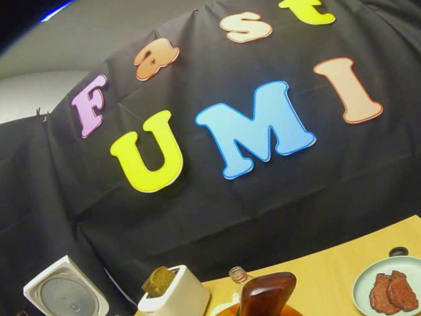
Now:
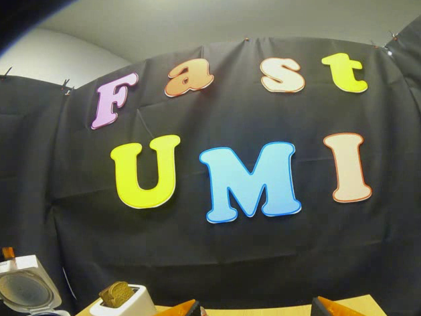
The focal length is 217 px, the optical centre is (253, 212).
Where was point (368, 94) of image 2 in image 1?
[339, 23]
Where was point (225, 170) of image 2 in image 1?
[226, 124]
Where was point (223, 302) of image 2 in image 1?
[266, 259]
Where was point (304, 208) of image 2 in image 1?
[319, 138]
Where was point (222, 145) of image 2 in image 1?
[213, 103]
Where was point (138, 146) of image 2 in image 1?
[133, 134]
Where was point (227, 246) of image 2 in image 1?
[254, 197]
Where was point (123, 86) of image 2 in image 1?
[95, 90]
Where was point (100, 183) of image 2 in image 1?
[111, 183]
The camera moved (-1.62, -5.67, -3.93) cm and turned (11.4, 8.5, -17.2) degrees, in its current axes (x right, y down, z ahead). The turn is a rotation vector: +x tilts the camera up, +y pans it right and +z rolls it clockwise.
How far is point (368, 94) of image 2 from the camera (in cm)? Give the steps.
Same point in image 1: (339, 23)
Lens distortion: too large to triangulate
Estimated depth ≈ 75.4 cm
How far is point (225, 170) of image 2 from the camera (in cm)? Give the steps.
Same point in image 1: (226, 124)
Lens distortion: too large to triangulate
Estimated depth ≈ 79.5 cm
